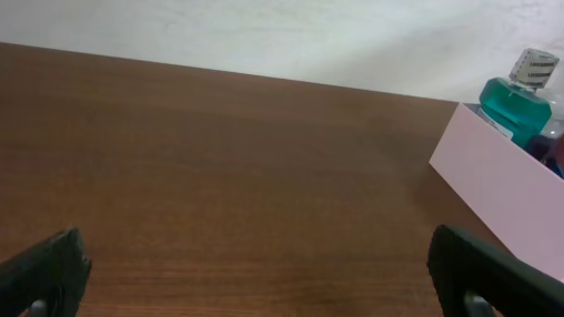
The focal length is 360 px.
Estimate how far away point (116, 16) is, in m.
0.572
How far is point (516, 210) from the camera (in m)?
0.360
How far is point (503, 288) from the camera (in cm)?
6.8
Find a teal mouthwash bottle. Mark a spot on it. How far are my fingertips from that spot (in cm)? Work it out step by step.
Where the fingertips would meet: pixel (258, 245), depth ≈ 9.5 cm
Teal mouthwash bottle: pixel (513, 110), depth ≈ 37.9 cm
Forward = object depth − fingertip depth = 37.9 − 9.5 = 28.4 cm
Right of the fingertips ≈ 26.8 cm
Down from the fingertips ≈ -4.2 cm
Total distance = √(forward² + right² + down²) = √(28.4² + 26.8² + (-4.2)²) = 39.3 cm
